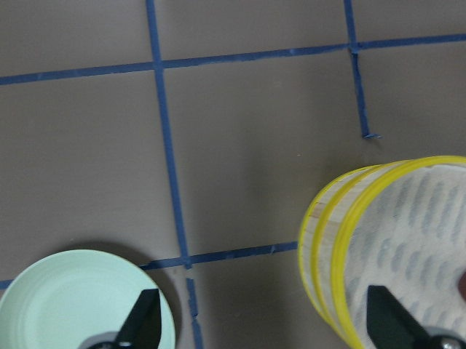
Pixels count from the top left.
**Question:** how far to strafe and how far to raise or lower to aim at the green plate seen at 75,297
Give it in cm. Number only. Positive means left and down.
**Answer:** 21.2, 12.2

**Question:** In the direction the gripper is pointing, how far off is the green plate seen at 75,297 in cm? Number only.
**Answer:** 24.3

